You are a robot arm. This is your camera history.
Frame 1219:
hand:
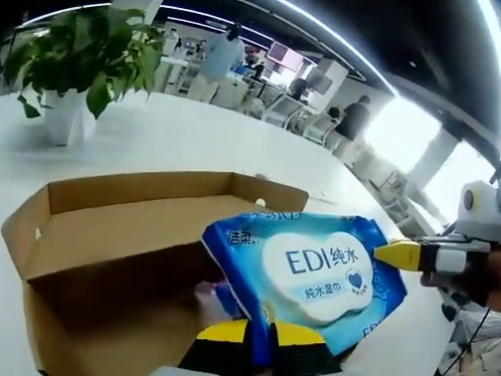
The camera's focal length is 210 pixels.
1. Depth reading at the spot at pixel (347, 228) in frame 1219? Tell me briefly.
Close to 0.182 meters.
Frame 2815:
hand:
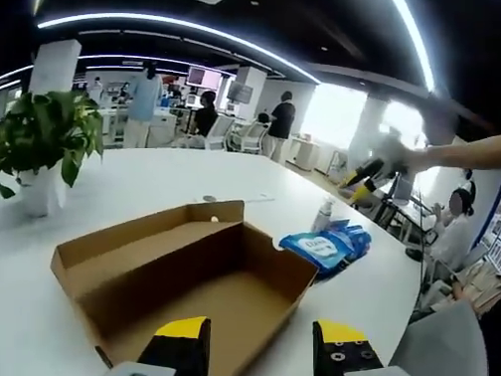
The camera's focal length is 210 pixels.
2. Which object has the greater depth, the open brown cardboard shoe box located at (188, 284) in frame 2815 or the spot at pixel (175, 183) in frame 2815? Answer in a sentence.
The spot at pixel (175, 183) in frame 2815, it's more distant.
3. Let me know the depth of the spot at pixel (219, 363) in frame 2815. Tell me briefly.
Somewhere near 0.187 meters.
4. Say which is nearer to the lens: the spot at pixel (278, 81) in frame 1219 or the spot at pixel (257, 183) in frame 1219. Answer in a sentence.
The nearer one is the spot at pixel (257, 183) in frame 1219.
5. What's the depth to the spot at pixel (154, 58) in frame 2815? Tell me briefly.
Approximately 4.352 meters.
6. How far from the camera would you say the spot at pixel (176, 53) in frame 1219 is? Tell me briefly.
Around 3.590 meters.
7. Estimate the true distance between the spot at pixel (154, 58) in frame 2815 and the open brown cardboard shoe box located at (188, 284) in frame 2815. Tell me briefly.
Around 5.991 meters.
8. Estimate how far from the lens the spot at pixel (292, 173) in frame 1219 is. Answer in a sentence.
It's roughly 0.612 meters from the lens.
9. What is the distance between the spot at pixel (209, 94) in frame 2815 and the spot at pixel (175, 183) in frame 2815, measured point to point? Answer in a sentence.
My estimate is 2.154 meters.
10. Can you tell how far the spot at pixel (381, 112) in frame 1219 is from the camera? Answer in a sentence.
The spot at pixel (381, 112) in frame 1219 sits about 3.983 meters away.
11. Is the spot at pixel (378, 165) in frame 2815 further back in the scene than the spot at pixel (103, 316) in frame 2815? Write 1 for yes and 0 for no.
1
